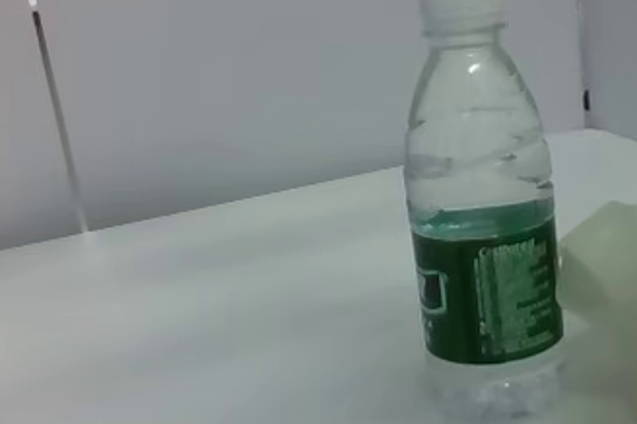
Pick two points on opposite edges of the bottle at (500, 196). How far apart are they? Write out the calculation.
Physical size ≈ 5.8 cm
Endpoints: (408, 207), (553, 191)
Size in pixels = √((553 − 408)² + (207 − 191)²) = 146 px
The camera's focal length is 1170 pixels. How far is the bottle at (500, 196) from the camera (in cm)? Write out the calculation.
Depth = focal length × physical size / size in pixels = 1170 × 5.8 / 146 = 46.5 cm
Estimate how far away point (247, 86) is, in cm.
87.0
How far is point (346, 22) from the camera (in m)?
0.882
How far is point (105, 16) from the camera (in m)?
0.820
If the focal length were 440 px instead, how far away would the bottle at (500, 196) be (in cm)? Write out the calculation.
Depth = focal length × physical size / size in pixels = 440 × 5.8 / 146 = 17.5 cm
